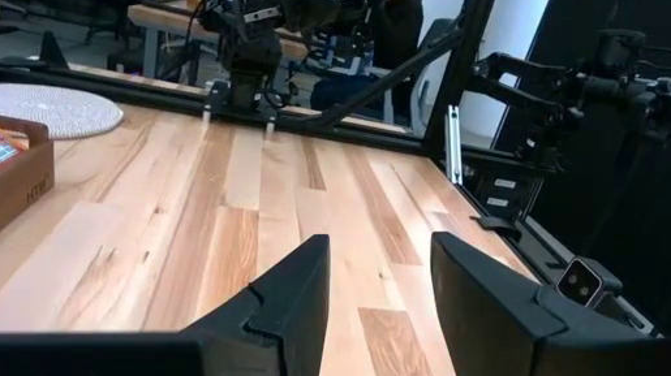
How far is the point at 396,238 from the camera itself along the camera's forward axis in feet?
1.62

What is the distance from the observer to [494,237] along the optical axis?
55.6 cm

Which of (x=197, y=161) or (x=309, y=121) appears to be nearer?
(x=197, y=161)

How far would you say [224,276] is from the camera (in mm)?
362

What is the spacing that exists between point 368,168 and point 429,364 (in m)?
0.39

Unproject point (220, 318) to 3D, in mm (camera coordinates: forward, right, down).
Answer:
(65, -18, 20)

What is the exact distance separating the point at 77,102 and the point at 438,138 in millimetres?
598

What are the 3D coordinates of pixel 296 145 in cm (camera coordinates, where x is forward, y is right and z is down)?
(69.2, -6.3, -7.0)

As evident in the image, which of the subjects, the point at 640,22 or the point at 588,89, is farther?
the point at 640,22

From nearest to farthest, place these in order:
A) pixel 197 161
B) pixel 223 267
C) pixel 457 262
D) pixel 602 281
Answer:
pixel 457 262, pixel 223 267, pixel 602 281, pixel 197 161

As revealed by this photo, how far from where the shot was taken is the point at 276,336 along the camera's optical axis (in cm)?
6.0

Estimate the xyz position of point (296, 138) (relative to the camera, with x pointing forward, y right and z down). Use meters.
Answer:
(0.724, -0.066, -0.085)

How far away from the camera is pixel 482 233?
1.836 feet

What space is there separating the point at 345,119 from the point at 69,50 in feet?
10.96

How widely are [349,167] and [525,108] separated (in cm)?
42.2

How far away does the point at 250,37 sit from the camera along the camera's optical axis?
531mm

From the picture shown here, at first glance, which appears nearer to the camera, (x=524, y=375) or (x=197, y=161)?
(x=524, y=375)

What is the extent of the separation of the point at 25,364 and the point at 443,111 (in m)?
0.80

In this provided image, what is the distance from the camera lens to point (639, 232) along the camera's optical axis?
190.4 centimetres

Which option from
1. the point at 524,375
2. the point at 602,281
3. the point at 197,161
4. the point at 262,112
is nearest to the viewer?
the point at 524,375

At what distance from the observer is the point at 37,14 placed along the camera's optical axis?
12.135ft

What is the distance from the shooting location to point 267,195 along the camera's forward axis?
51.3 cm

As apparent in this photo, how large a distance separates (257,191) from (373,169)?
22.7 cm
